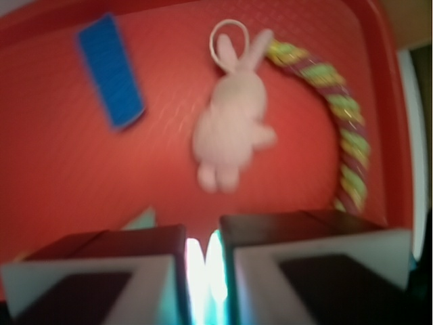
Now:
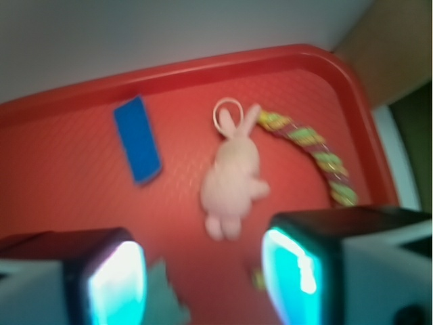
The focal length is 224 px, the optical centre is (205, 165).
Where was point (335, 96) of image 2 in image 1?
[358, 28]
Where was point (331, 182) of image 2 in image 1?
[343, 130]
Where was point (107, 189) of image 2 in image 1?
[81, 135]
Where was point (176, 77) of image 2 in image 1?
out of view
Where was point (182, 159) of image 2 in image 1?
[170, 98]
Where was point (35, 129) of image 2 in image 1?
out of view
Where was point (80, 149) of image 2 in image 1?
[44, 85]
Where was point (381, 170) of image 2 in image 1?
[400, 121]
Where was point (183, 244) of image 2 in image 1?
[172, 198]
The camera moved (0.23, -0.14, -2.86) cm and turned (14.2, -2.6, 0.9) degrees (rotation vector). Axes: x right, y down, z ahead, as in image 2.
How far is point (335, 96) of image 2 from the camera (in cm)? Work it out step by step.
Same point in image 1: (358, 28)
Lens distortion: too large to triangulate
Estimated depth ≈ 20.2 cm
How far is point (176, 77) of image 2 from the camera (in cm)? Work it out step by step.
Same point in image 1: out of view, so can't triangulate
Estimated depth ≈ 19.2 cm
